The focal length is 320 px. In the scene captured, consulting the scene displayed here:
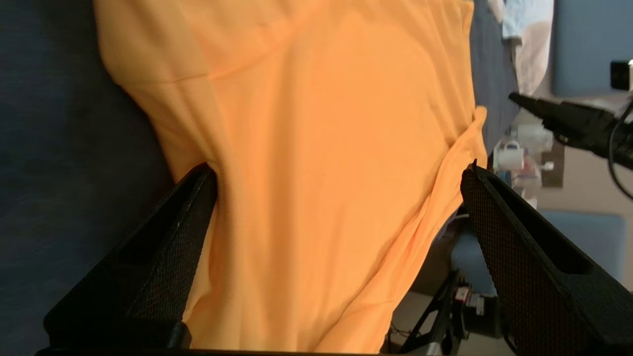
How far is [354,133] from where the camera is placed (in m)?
0.253

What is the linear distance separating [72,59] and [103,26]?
0.57 inches

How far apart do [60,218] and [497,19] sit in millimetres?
950

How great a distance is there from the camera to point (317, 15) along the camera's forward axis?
19.8 cm

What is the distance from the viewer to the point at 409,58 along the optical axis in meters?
0.343

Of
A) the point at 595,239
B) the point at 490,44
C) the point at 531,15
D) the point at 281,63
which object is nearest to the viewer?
the point at 281,63

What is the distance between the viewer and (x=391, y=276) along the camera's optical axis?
0.314 metres

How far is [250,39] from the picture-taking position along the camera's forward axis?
15.5 centimetres

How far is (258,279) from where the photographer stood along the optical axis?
0.565 ft

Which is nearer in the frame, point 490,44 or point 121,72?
point 121,72

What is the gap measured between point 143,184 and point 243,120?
5.4 cm

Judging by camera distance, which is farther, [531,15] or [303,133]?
[531,15]

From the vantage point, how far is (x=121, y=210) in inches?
4.76

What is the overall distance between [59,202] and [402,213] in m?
0.298

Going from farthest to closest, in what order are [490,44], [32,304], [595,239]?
[595,239], [490,44], [32,304]

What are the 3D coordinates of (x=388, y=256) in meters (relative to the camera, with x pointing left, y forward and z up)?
(-0.070, 0.310, -0.071)

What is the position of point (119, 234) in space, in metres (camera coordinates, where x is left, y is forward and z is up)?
(0.074, 0.121, -0.019)

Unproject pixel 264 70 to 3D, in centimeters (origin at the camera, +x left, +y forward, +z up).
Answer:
(2.6, 16.6, 5.7)

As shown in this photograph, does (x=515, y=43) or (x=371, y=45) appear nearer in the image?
(x=371, y=45)

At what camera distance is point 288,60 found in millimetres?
179

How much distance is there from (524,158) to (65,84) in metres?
1.562

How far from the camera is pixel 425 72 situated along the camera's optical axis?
373 mm

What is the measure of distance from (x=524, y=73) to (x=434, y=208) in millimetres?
896
